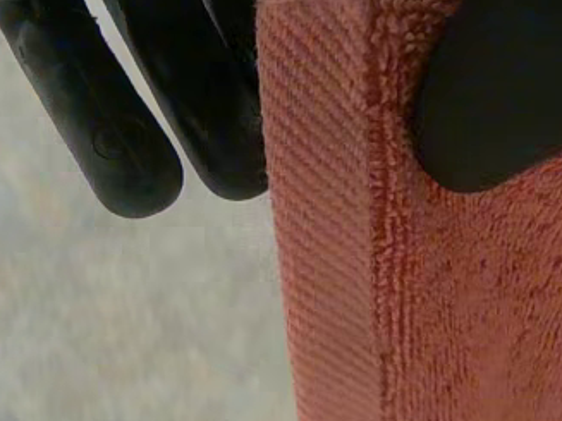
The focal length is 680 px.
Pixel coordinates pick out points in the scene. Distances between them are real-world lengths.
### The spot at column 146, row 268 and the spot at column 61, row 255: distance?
Approx. 8.7 centimeters

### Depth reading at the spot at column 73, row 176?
Approx. 70.3 centimeters

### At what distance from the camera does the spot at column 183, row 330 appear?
Approx. 70.7 centimeters

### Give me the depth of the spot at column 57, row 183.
Approx. 70.2 centimeters

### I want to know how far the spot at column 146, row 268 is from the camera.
Approx. 70.7 centimeters

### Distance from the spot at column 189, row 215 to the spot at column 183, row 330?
Approx. 12.0 centimeters

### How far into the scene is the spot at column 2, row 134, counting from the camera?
Approx. 69.9 centimeters

